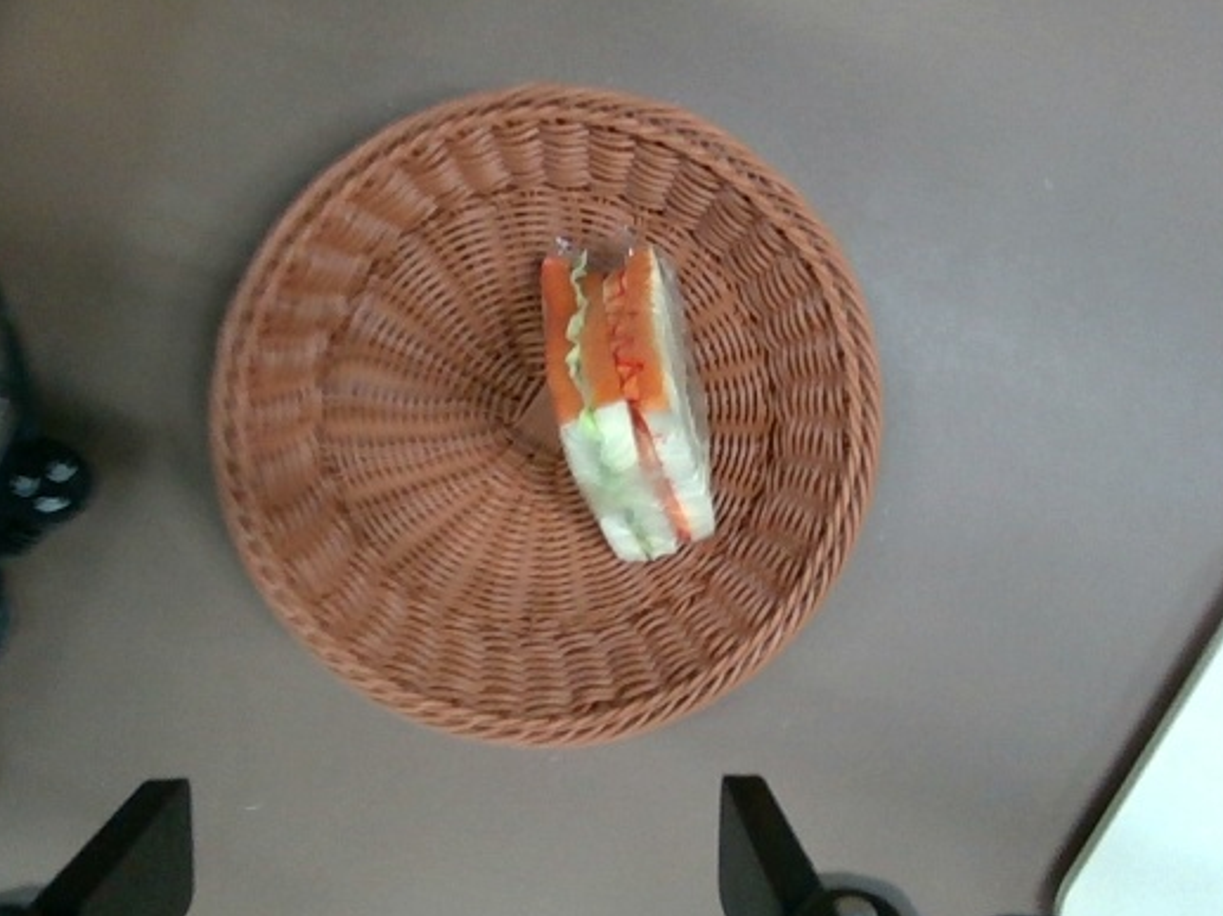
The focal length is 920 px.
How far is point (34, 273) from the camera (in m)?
0.42
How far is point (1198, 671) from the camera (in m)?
0.51
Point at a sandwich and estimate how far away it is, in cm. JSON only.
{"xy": [623, 403], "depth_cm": 32.3}
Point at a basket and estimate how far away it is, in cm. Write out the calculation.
Pixel: (315, 484)
Edges: (325, 658), (770, 170)
Apparent size = sqrt((770 - 325)^2 + (658 - 170)^2) = 660 px
Real size: about 29.0 cm
Distance from the camera = focal length * real size / apparent size = 920 * 29.0 / 660 = 40.4 cm
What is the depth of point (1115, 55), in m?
0.45
